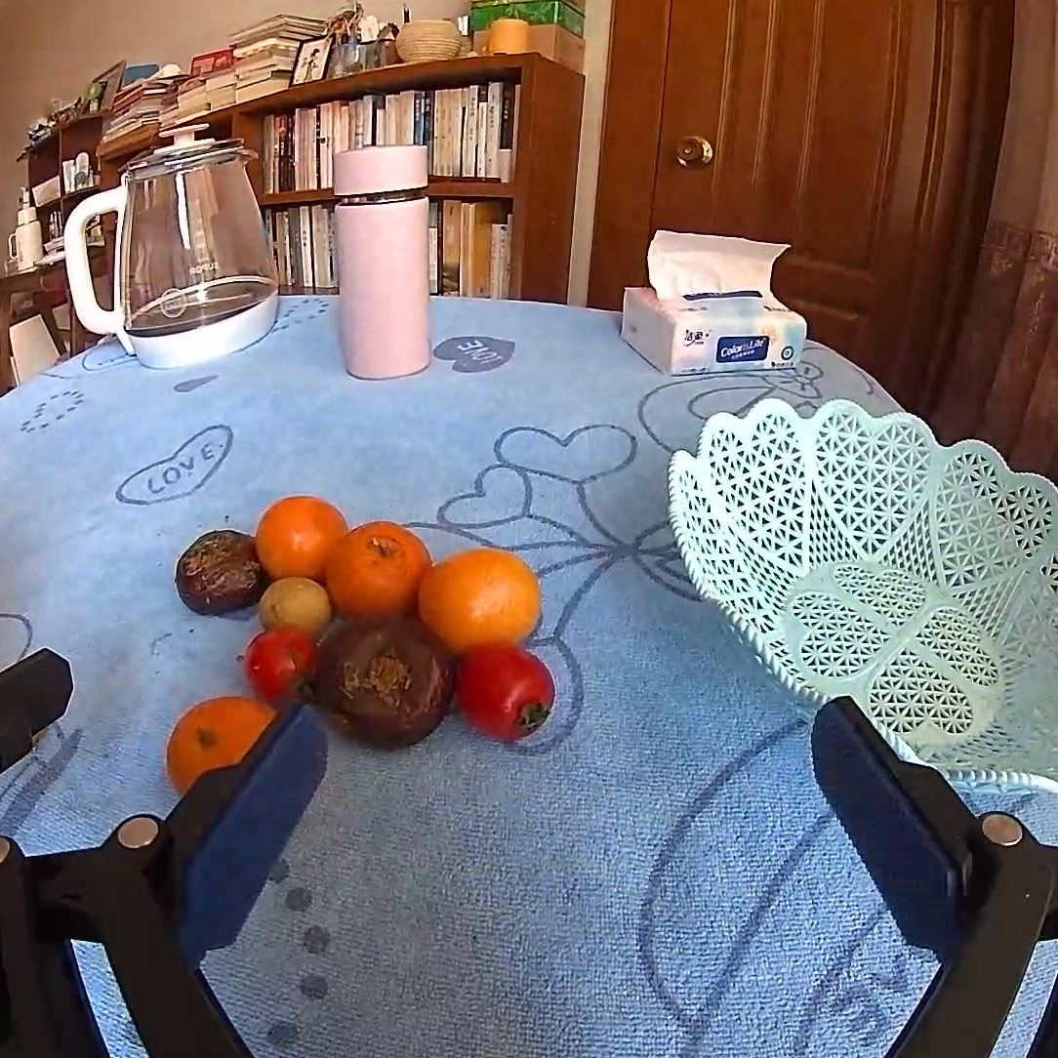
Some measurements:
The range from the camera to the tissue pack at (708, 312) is 16.4in.
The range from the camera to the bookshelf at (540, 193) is 40.5in.
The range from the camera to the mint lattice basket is 9.9in.
